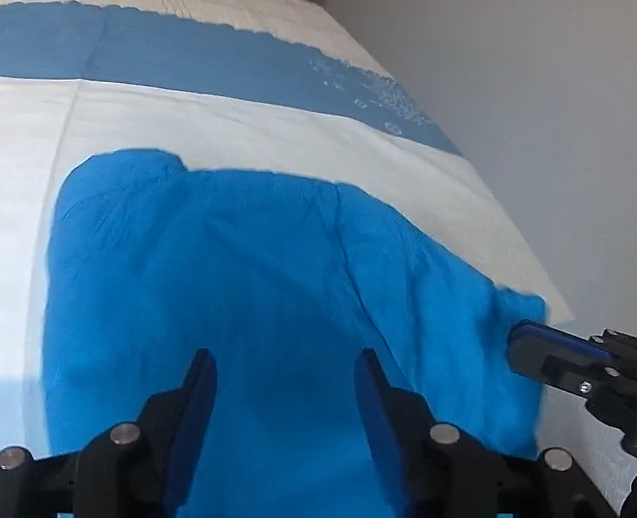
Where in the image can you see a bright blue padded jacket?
(260, 305)

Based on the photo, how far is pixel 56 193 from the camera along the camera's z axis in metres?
0.255

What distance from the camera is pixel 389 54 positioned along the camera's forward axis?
1577mm

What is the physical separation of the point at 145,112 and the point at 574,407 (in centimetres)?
58.4

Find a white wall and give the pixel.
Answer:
(605,67)

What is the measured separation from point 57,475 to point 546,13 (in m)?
1.436

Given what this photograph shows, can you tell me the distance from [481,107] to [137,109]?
1190mm

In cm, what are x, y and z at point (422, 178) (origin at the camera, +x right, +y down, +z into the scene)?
(14.4, -11.1, 52.7)

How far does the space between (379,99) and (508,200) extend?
69.9 cm

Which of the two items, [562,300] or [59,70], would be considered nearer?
[59,70]

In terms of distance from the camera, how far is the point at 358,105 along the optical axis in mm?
603

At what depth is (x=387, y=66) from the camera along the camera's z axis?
5.222ft

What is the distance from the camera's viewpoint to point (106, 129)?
323 mm

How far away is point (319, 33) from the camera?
82.5 centimetres

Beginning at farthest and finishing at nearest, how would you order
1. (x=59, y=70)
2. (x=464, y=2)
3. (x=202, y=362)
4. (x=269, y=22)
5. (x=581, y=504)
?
(x=464, y=2) > (x=269, y=22) > (x=59, y=70) > (x=202, y=362) > (x=581, y=504)

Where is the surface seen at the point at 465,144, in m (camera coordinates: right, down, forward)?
(0.521, -0.400, 1.285)

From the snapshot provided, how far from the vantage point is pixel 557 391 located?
376 millimetres

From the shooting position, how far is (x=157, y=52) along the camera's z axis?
46.1 centimetres
